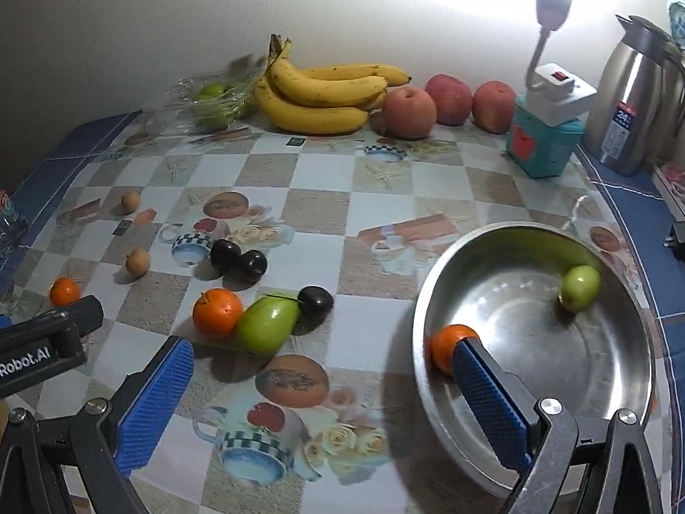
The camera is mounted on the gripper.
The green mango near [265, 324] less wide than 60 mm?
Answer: Yes.
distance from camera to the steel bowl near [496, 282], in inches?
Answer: 9.8 in.
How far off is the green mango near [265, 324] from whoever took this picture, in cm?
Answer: 20.9 cm.
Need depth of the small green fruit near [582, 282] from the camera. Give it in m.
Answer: 0.201 m.
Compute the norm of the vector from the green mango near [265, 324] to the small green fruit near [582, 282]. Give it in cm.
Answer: 26.0 cm.
